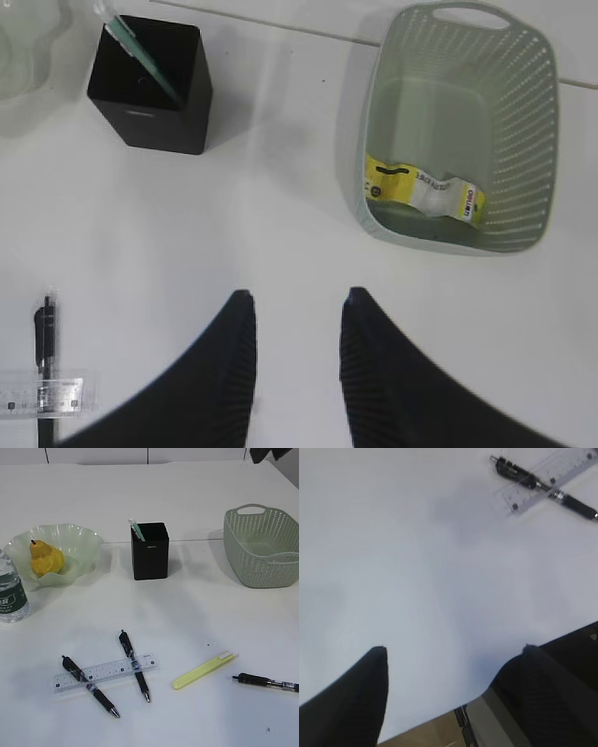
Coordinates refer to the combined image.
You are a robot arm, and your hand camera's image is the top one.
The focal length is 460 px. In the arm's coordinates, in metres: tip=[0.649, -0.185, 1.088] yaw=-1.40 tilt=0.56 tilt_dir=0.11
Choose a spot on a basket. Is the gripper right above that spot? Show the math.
Basket: at (537, 141)
Going straight down, the gripper lands at: (277, 277)
Offset right in the picture ≈ 0.223 m
Offset up in the picture ≈ 0.114 m
Picture right, in the arm's axes = (cos(yaw), sin(yaw)) = (cos(-1.40), sin(-1.40)) = (0.170, -0.985)
Picture up, in the arm's axes = (-sin(yaw), cos(yaw)) = (0.985, 0.170)
Move = offset right × picture right + offset up × picture up = 0.223 × (0.170, -0.985) + 0.114 × (0.985, 0.170) = (0.150, -0.200) m
New position = tip + move = (0.649, -0.185) + (0.150, -0.200) = (0.799, -0.385) m
Length of the move = √(0.150² + (-0.200)²) = 0.250 m
Lined up (within 0.02 m)? 0.250 ≥ 0.02, so no
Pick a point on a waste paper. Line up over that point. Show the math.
Waste paper: at (425, 189)
Going straight down, the gripper lands at: (277, 277)
Offset right in the picture ≈ 0.142 m
Offset up in the picture ≈ 0.081 m
Picture right, in the arm's axes = (cos(yaw), sin(yaw)) = (cos(-1.40), sin(-1.40)) = (0.170, -0.985)
Picture up, in the arm's axes = (-sin(yaw), cos(yaw)) = (0.985, 0.170)
Move = offset right × picture right + offset up × picture up = 0.142 × (0.170, -0.985) + 0.081 × (0.985, 0.170) = (0.104, -0.126) m
New position = tip + move = (0.649, -0.185) + (0.104, -0.126) = (0.753, -0.311) m
Length of the move = √(0.104² + (-0.126)²) = 0.163 m
Lined up before the move (within 0.02 m)? 0.163 ≥ 0.02, so no
